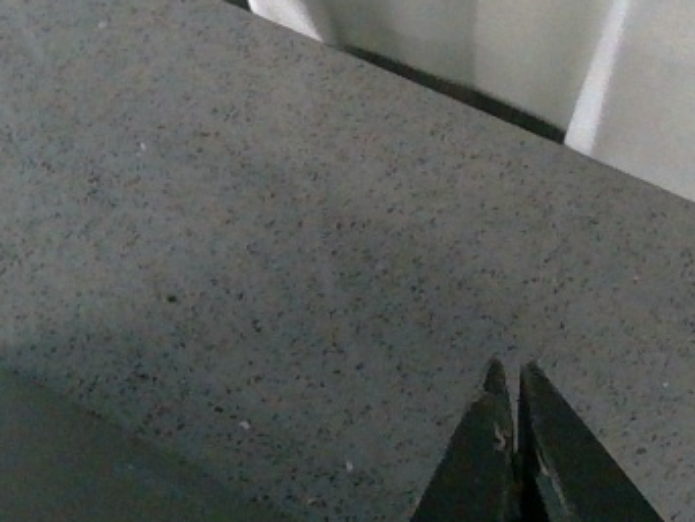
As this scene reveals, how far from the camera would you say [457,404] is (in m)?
0.35

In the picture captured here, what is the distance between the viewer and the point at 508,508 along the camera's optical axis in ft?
0.24

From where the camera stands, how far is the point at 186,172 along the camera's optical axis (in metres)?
0.41

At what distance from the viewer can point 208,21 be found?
0.45 meters

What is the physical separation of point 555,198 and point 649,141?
53 mm

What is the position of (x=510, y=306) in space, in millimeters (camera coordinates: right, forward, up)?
(74, 366, -21)

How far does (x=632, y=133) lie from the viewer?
356 mm

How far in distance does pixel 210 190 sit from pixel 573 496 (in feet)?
1.14

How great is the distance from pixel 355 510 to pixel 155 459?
0.270 feet

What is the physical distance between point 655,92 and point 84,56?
302 mm

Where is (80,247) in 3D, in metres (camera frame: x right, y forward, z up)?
(-0.127, 0.401, 0.007)

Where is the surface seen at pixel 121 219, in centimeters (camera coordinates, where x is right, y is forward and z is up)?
(-10.9, 40.5, 2.1)

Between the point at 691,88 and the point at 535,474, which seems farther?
the point at 691,88

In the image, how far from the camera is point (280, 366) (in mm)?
367

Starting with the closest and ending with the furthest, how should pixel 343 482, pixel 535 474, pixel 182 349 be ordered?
pixel 535 474 < pixel 343 482 < pixel 182 349

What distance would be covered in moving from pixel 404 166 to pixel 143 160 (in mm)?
132

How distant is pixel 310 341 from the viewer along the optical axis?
369 mm

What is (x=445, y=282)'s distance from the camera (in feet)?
1.23

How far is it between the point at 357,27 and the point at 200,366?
20.7 cm

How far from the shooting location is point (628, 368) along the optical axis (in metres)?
0.35

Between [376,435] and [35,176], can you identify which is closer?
[376,435]

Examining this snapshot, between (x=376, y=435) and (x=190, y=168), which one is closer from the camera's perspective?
(x=376, y=435)

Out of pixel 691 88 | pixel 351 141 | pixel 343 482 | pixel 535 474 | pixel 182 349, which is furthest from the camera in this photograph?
pixel 351 141
